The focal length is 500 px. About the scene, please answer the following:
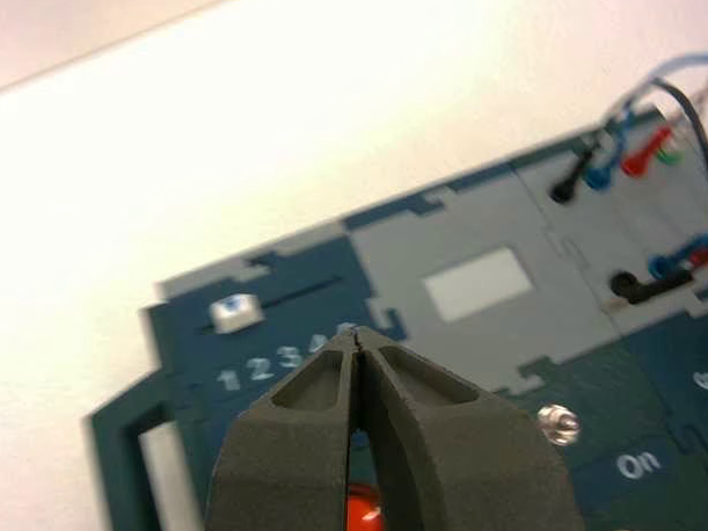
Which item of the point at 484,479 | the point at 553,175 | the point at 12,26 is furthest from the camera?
the point at 12,26

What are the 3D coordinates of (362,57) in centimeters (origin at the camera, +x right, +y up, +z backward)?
(0.6, 17.4, -41.9)

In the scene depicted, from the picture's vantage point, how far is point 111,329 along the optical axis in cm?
32.1

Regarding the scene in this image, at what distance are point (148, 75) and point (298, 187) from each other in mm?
168

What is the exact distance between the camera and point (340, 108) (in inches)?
15.66

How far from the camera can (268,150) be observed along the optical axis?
380mm

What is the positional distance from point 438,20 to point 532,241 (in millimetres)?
269

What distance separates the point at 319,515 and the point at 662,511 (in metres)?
0.208

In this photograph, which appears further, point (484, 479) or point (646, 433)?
point (646, 433)

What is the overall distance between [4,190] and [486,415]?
15.91 inches

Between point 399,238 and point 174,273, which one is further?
point 174,273

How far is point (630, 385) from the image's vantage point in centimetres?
23.4

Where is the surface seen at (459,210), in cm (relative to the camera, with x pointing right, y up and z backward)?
(5.5, 2.9, -26.6)

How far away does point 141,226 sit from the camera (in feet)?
1.152

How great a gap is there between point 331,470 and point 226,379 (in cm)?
16.6

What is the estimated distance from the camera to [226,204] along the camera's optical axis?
1.181ft

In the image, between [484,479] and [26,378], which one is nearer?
[484,479]

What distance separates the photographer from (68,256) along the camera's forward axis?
13.38 inches

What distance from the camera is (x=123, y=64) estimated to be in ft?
1.344

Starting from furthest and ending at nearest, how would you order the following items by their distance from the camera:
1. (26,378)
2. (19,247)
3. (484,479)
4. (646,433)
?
(19,247)
(26,378)
(646,433)
(484,479)

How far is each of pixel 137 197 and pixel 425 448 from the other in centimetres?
34.0

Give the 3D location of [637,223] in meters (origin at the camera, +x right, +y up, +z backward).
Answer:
(0.146, 0.022, -0.267)

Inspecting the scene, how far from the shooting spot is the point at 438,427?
0.081m
